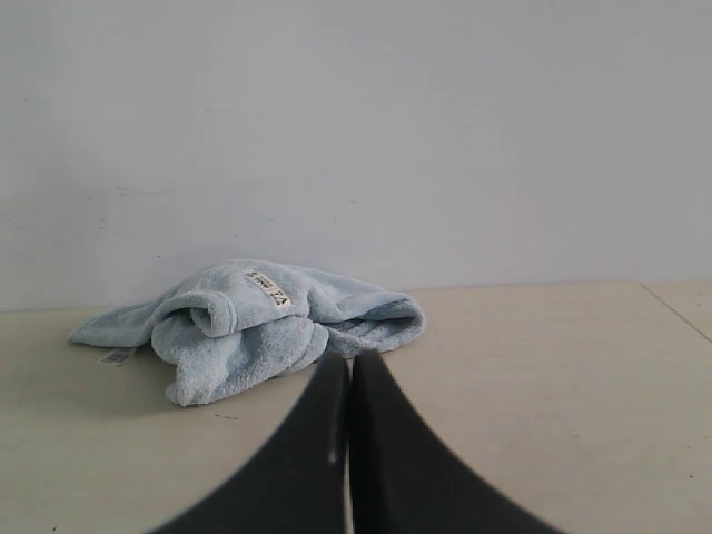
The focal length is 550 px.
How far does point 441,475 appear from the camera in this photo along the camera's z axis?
72 millimetres

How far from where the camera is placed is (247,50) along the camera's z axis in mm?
588

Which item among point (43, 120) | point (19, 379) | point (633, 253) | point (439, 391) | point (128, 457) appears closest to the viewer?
point (128, 457)

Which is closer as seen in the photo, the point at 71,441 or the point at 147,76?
the point at 71,441

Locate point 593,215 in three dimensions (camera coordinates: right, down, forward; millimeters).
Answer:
(290, -34, 669)

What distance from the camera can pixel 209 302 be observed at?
1.521 feet

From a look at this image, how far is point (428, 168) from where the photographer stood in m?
0.643

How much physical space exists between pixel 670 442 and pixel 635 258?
12.44 inches

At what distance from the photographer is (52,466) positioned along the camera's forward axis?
0.435 metres

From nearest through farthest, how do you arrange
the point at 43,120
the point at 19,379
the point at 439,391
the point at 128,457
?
the point at 128,457 < the point at 439,391 < the point at 19,379 < the point at 43,120

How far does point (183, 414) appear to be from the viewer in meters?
0.489

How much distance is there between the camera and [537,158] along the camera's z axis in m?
0.641

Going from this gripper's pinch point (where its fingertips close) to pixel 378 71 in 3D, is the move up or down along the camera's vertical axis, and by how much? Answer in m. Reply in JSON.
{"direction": "up", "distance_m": 0.219}

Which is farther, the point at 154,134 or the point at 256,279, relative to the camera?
the point at 154,134

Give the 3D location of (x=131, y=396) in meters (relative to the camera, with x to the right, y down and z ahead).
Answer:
(-0.208, 0.143, 0.517)

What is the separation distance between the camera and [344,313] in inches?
23.38

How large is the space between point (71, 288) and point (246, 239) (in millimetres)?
230

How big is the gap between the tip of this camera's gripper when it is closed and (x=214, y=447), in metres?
0.369

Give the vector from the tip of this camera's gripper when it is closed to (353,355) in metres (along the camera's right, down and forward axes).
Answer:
(-0.001, 0.082, 0.435)

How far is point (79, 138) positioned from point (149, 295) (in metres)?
0.205

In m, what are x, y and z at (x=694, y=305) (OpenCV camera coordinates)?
(0.390, 0.071, 0.635)

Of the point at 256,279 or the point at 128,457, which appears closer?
the point at 128,457

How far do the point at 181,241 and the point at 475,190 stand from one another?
1.184ft

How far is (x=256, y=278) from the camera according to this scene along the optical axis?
52.0 centimetres

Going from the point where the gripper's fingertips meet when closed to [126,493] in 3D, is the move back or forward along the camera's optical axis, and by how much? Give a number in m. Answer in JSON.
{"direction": "forward", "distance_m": 0.285}

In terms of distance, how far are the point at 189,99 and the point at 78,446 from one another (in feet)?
1.188

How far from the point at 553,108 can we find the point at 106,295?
0.584 meters
